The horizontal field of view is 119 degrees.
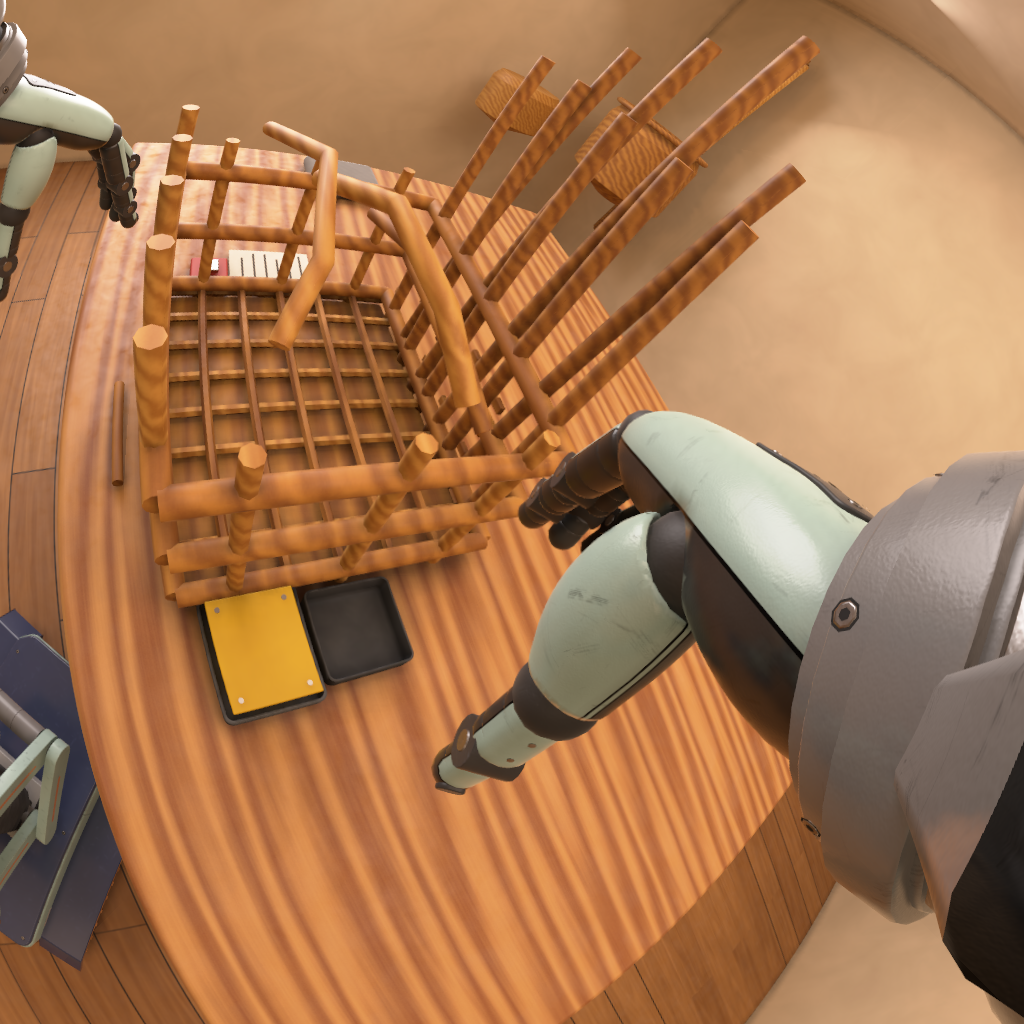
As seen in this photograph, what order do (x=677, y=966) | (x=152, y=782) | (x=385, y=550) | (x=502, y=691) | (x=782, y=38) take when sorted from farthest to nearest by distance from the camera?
(x=782, y=38) > (x=677, y=966) > (x=502, y=691) > (x=385, y=550) > (x=152, y=782)

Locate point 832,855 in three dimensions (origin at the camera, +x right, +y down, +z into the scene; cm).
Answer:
(3.7, 3.9, 3.8)

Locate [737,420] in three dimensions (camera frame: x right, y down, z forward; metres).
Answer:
(1.244, -0.505, 2.501)

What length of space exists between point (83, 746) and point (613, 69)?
1.378 meters

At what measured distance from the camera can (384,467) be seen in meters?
0.386

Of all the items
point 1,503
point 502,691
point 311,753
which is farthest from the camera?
point 1,503

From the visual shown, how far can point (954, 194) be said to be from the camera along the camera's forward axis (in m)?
1.294

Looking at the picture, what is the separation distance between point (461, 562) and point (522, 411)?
24.3cm

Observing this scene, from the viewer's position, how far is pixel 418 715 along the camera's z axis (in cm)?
56.0

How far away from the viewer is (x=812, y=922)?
1.557 meters

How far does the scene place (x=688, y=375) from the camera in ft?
8.851

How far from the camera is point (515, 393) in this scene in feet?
3.139

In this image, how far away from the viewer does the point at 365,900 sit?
16.13 inches

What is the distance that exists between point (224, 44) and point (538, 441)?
268.1cm

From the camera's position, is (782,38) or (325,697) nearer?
(325,697)

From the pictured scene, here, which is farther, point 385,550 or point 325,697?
point 385,550

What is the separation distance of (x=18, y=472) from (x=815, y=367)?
3.217 m

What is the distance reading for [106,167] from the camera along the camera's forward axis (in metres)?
0.184

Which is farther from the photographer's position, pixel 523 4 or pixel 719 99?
pixel 719 99

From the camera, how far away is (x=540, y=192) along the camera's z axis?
303.9 cm

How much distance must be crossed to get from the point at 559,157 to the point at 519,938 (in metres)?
3.786

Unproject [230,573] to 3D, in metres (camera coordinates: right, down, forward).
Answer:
(-0.270, 0.059, 0.419)

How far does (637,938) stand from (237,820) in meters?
0.585
